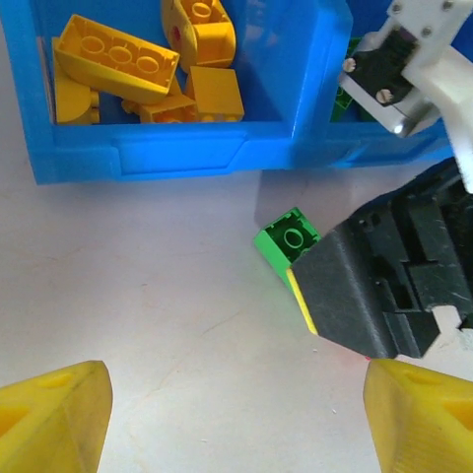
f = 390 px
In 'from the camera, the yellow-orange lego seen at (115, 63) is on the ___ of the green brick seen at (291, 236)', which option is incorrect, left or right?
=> right
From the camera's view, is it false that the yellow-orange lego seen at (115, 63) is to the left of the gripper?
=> no
